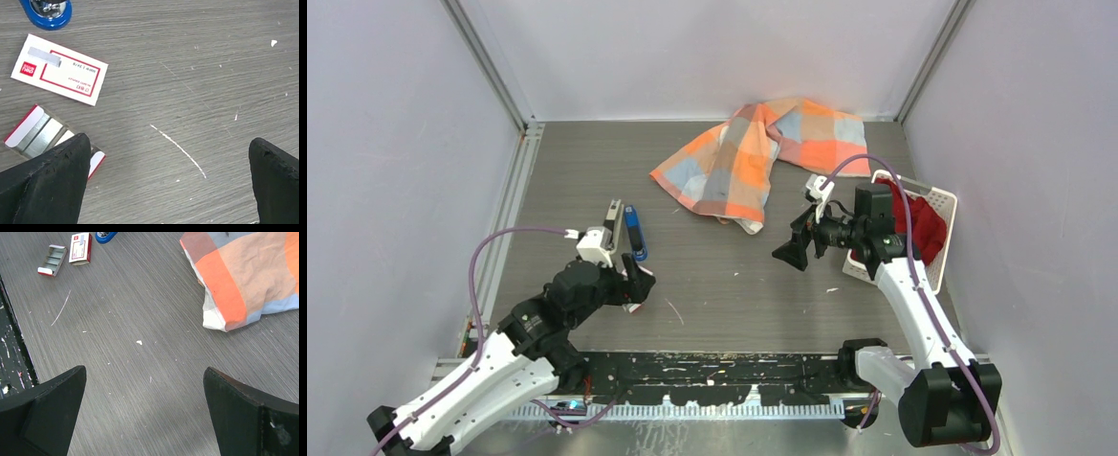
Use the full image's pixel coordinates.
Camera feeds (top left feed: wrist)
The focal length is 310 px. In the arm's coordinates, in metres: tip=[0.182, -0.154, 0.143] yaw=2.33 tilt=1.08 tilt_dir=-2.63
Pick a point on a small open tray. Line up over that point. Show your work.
Small open tray: at (19, 131)
Where the gripper would land: (107, 147)
Error right in the image ~ -0.071 m
Error up in the image ~ 0.011 m
Image right, in the arm's axes = (cos(yaw), sin(yaw)) = (cos(2.33), sin(2.33)) = (-0.688, 0.725)
Image up, in the arm's axes = (-sin(yaw), cos(yaw)) = (-0.725, -0.688)
Move = error right * image right + error up * image up = -0.071 * (-0.688, 0.725) + 0.011 * (-0.725, -0.688) = (0.041, -0.059) m
New position = tip + move = (0.182, -0.154) + (0.041, -0.059) = (0.223, -0.213) m
Length of the move = sqrt(0.041**2 + (-0.059)**2) = 0.072 m
Lined up before the move (within 0.02 m)? 0.072 >= 0.02, so no
